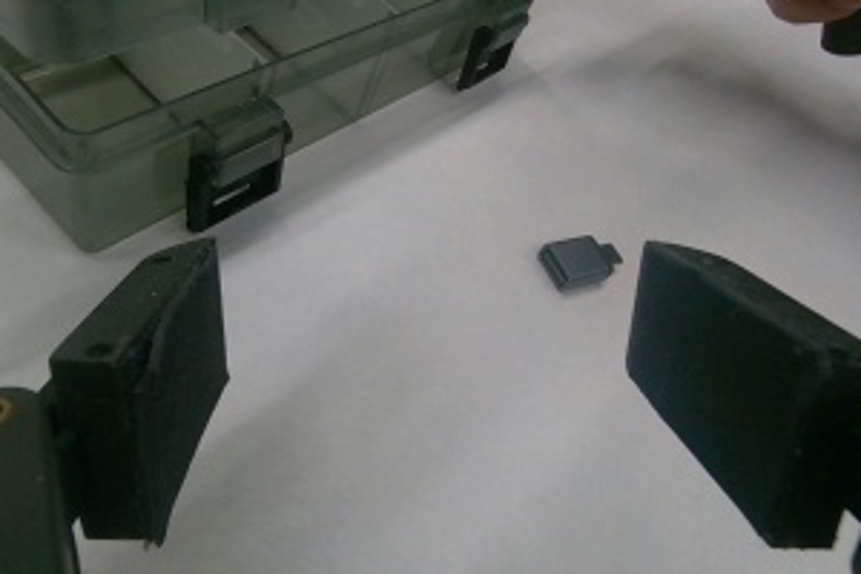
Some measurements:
The estimated width of the little adapter is 0.6 inches.
The little adapter appears at a camera distance of 7.4 inches.
